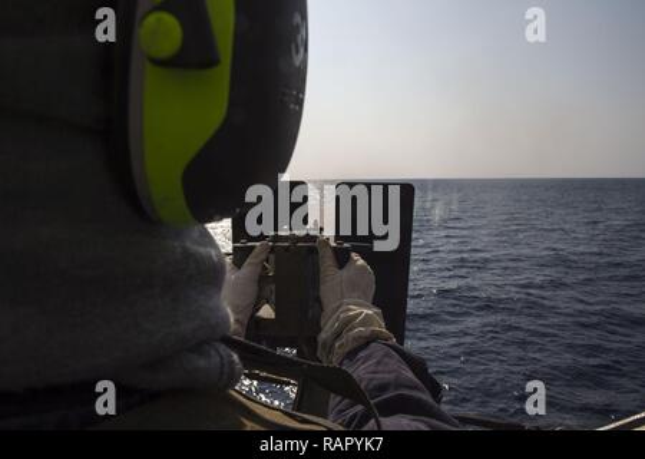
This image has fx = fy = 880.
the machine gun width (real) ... 0.53 metres
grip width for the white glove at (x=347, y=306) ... 0.12 metres
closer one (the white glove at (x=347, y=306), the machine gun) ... the white glove
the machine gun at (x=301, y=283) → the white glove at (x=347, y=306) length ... 0.35 metres
